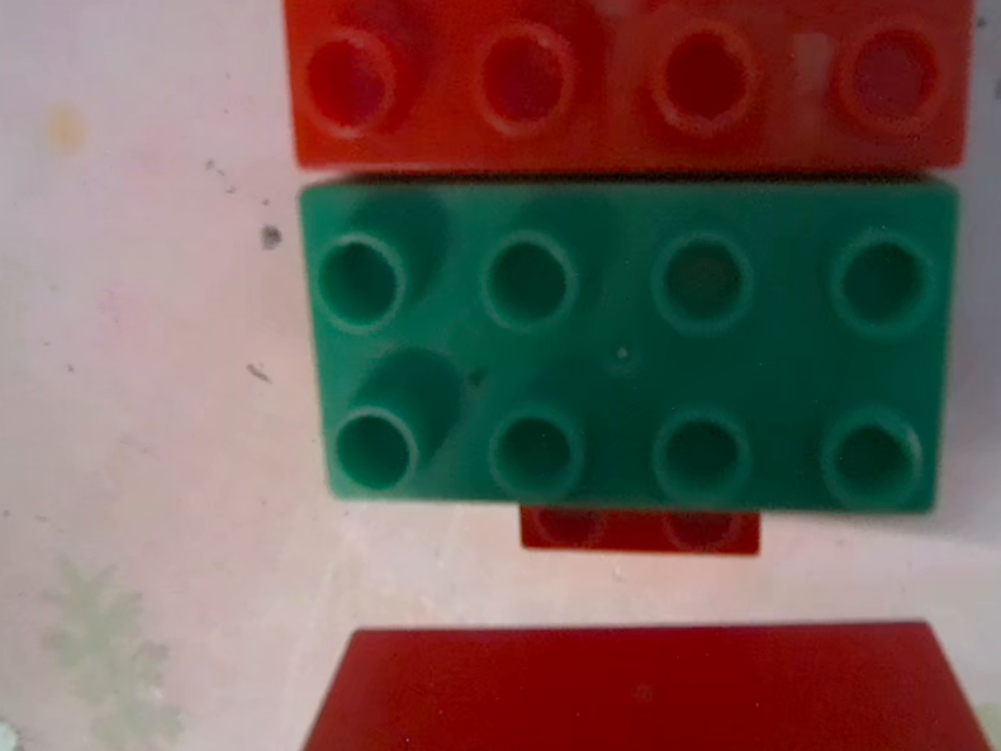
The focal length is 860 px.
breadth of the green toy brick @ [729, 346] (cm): 3.0
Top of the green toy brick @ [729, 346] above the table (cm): 4.5
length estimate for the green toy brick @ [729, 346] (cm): 6.0
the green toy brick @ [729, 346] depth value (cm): 8.1
